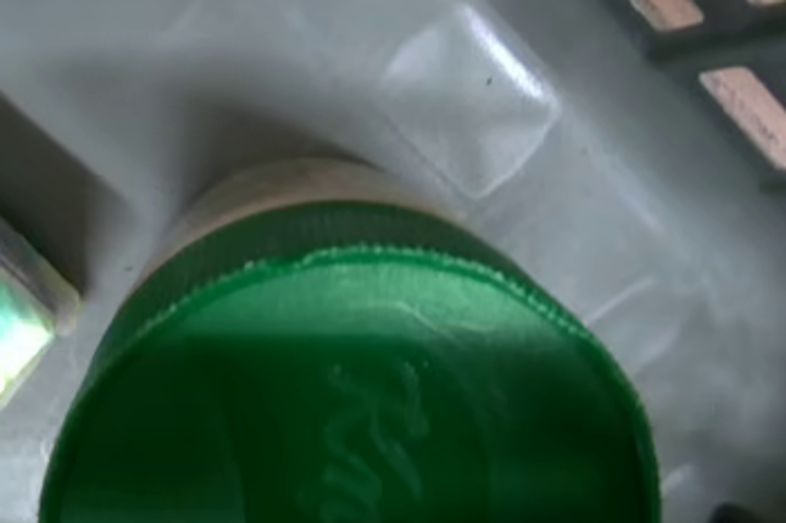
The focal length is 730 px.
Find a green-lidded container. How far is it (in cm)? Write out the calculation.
Pixel: (353, 508)
Endpoints: (57, 444), (650, 444)
Size in pixels = 650 - 57 = 593 px
Physical size ~ 5.9 cm
Depth = focal length * physical size / size in pixels = 730 * 5.9 / 593 = 7.3 cm
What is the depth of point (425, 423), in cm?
7.2
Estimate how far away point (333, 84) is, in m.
0.143
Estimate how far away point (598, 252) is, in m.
0.154
